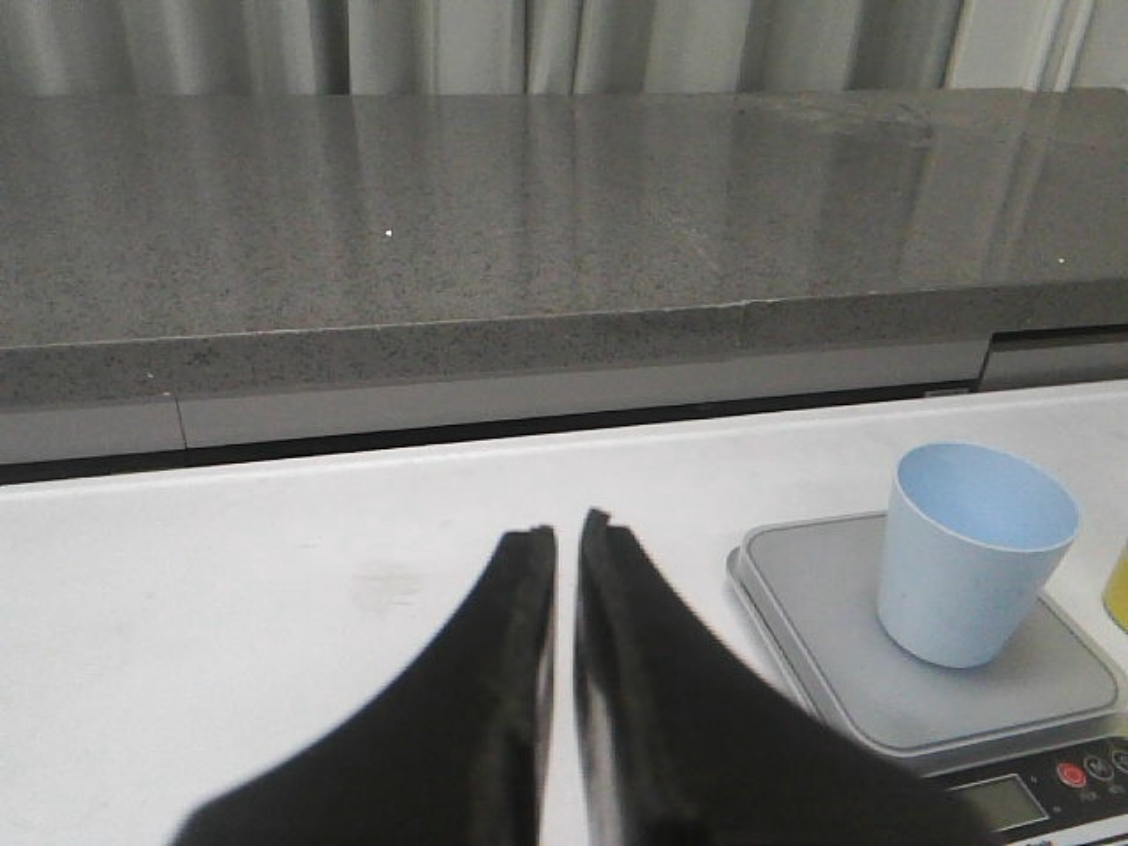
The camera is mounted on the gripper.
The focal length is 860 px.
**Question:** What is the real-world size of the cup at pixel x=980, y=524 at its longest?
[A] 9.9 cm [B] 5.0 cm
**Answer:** [A]

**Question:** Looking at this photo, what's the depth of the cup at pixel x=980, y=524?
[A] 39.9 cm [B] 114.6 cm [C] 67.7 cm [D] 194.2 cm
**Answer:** [A]

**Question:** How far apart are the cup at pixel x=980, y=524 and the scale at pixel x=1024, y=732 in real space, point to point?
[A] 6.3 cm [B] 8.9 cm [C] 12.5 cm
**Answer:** [B]

